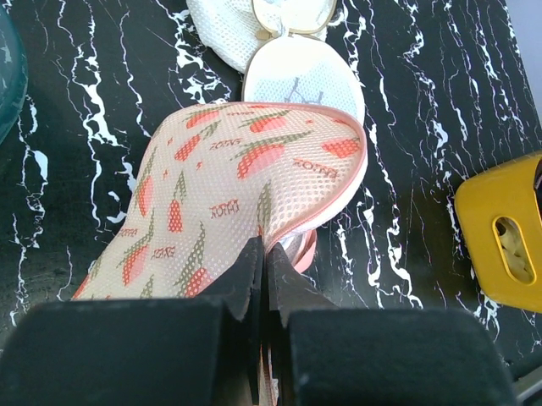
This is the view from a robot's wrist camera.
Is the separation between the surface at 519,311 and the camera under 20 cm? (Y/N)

N

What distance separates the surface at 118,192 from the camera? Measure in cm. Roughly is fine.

approx. 31 cm

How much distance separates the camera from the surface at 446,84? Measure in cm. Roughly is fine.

approx. 51 cm

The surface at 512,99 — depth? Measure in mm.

approx. 567 mm

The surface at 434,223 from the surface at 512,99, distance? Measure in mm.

approx. 309 mm

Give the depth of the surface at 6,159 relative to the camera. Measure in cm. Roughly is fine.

approx. 28 cm

